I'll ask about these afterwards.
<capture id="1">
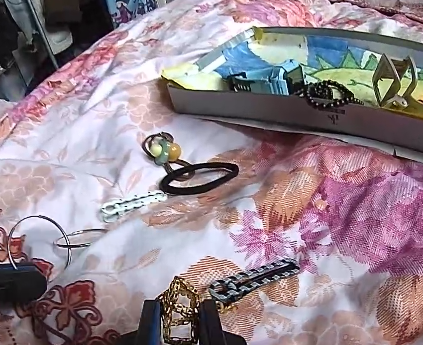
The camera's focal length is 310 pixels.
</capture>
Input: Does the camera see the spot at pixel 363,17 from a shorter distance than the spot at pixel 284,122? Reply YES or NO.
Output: NO
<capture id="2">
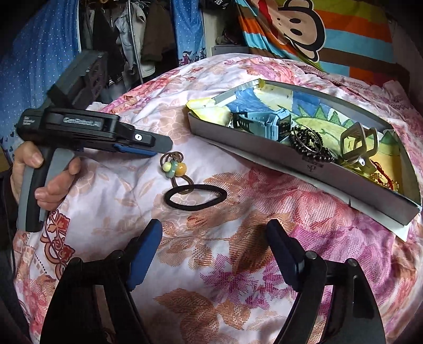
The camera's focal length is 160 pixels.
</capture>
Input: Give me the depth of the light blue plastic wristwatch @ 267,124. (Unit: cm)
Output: roughly 17.1 centimetres
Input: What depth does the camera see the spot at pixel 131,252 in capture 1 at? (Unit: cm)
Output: roughly 17.6 centimetres
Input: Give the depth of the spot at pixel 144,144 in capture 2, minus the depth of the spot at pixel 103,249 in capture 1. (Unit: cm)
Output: -3.3 centimetres
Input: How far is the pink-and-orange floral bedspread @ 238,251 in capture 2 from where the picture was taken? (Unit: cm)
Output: roughly 11.0 centimetres
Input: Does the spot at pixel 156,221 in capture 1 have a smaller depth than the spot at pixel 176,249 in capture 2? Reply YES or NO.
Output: NO
